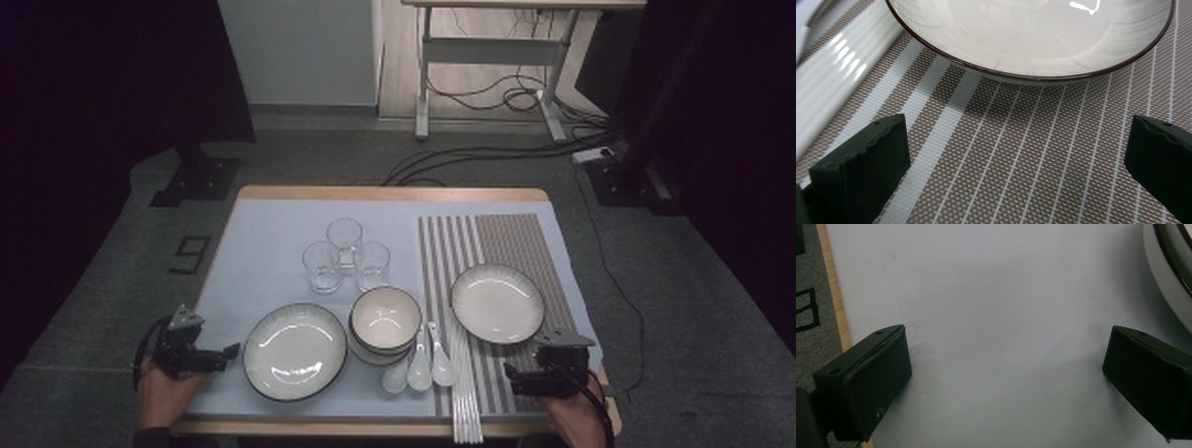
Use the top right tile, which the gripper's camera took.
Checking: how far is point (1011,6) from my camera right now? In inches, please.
~6.4 in
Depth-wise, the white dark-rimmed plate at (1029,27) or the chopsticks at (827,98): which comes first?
The chopsticks
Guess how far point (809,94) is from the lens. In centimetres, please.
~12.6 cm
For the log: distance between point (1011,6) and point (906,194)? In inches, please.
~5.6 in
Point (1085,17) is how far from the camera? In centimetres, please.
~15.2 cm
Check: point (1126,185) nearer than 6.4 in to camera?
Yes
